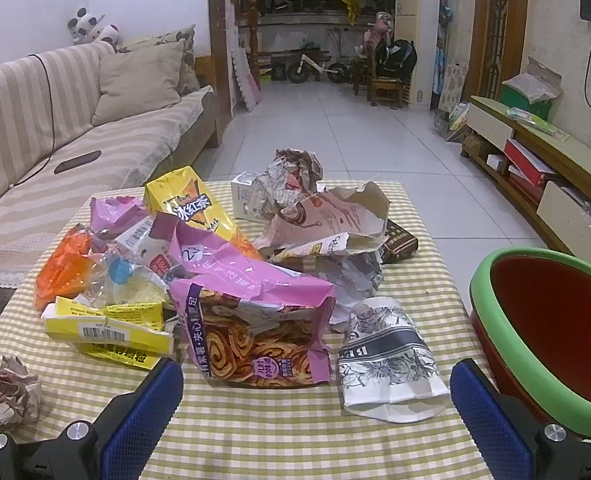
camera-nearest of the spot at (435, 202) and the spot at (283, 229): The spot at (283, 229)
farther target (the spot at (331, 157), the spot at (382, 19)): The spot at (382, 19)
the spot at (181, 348) distance from viewpoint: 0.9 ft
the spot at (382, 19) / the spot at (283, 229) distance: 12.0 ft
